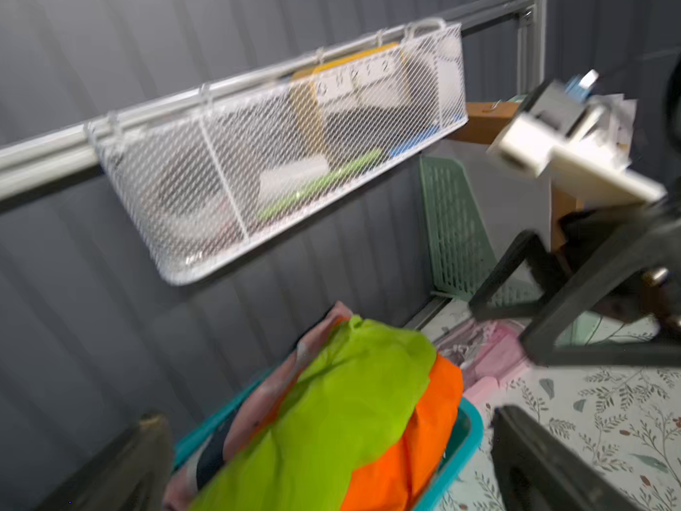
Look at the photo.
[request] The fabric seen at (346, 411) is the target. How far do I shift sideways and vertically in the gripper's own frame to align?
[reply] Right by 1.7 cm, down by 18.5 cm
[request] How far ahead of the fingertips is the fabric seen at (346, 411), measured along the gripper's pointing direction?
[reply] Around 14.1 cm
